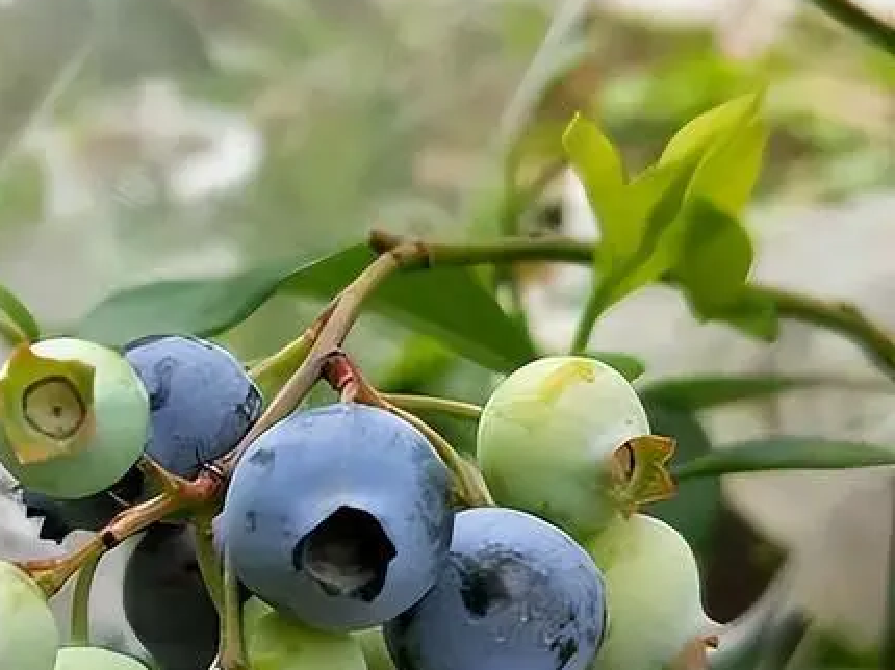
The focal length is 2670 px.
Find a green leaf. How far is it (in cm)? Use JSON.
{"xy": [319, 277], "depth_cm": 21.8}
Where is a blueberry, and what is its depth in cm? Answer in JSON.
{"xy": [502, 623], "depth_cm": 16.2}
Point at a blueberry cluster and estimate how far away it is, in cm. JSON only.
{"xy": [259, 610], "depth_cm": 17.1}
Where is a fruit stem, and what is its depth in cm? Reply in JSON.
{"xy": [232, 633], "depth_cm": 16.4}
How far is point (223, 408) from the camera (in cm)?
17.7
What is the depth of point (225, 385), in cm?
17.8
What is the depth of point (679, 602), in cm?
17.3
